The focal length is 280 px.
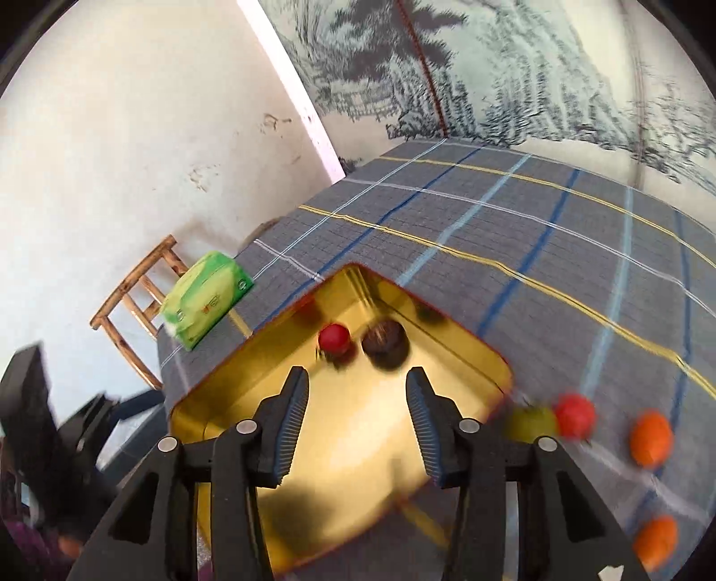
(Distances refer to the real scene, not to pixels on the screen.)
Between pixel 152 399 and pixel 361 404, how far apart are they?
0.604 feet

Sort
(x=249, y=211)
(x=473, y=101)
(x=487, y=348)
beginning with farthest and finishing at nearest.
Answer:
(x=249, y=211) > (x=473, y=101) > (x=487, y=348)

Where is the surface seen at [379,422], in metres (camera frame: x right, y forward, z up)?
(0.018, 0.196, -0.091)

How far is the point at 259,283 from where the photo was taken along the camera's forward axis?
1.233ft

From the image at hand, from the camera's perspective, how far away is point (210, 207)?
83.4 centimetres

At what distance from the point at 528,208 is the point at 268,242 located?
0.407 metres

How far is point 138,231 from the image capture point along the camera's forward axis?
2.274 feet

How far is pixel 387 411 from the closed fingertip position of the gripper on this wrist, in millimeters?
88

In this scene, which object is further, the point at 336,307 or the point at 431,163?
the point at 431,163

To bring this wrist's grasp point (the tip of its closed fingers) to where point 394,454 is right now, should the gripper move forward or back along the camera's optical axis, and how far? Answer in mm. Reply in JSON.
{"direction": "forward", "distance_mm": 46}

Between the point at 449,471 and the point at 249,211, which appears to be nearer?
the point at 449,471

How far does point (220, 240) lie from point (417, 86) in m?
0.824

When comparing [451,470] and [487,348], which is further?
[487,348]

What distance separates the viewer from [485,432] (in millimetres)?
74

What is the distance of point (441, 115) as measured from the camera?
1.816ft

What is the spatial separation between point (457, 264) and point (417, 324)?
0.089 m

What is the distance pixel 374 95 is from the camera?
0.624 m

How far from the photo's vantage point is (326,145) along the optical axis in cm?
94.3

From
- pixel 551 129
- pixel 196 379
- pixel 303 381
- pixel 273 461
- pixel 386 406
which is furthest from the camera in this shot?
pixel 551 129

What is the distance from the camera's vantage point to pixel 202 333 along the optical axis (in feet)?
1.085

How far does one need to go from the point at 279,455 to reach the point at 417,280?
0.236 meters

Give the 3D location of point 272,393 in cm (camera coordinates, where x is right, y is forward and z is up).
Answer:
(-8.0, 24.5, -8.6)

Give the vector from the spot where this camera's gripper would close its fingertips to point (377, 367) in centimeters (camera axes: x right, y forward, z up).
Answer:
(1.7, 9.9, -1.8)

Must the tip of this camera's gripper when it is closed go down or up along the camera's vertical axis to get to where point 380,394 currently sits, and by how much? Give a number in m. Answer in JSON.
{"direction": "down", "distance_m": 0.036}

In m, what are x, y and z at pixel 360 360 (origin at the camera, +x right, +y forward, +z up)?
(0.004, 0.239, -0.051)

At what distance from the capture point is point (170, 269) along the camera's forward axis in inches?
31.75

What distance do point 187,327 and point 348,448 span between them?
26.4 cm
